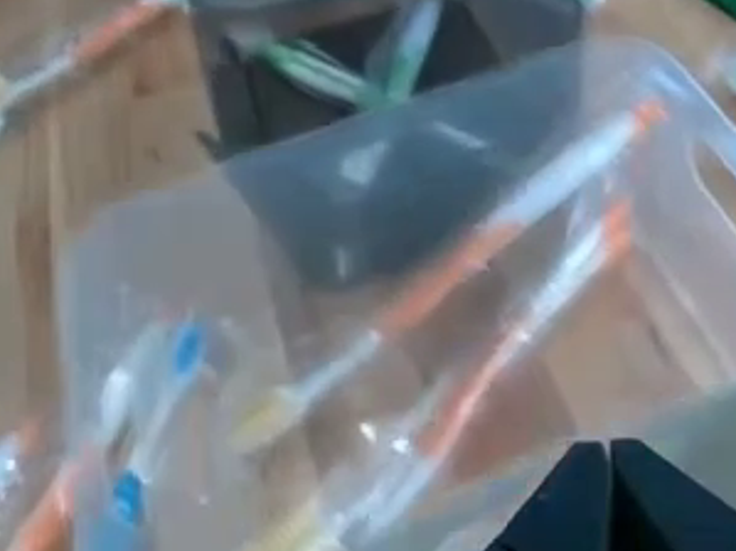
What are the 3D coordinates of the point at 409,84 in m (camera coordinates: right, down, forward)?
(0.021, -0.086, 0.370)

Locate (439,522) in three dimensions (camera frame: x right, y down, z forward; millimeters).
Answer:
(16, 55, 175)

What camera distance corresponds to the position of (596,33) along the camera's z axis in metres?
0.395

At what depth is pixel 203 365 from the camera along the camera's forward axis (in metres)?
0.311

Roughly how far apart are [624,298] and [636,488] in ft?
0.716

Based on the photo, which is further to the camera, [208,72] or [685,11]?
[208,72]

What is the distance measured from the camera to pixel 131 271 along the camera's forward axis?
0.927 ft

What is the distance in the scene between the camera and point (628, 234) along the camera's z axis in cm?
29.0

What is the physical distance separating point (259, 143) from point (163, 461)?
6.41 inches

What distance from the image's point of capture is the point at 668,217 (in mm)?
306

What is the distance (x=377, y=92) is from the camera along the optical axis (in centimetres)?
38.0

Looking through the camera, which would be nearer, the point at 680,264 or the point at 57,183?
the point at 680,264

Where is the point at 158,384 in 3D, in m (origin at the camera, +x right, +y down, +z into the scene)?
(-0.074, 0.041, 0.309)

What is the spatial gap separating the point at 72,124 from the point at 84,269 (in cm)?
20.5

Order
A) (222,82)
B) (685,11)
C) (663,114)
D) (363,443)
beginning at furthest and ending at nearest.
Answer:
(222,82), (685,11), (363,443), (663,114)

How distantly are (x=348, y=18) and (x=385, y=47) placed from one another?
45 mm

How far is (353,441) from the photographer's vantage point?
278mm

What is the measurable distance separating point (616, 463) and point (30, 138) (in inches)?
16.34

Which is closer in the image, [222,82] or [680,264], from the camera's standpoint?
[680,264]

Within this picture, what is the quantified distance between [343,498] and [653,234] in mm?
156

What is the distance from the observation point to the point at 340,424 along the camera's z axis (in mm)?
285

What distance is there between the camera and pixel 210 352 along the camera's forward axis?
31.3cm

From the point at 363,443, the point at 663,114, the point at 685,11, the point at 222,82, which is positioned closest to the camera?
the point at 663,114
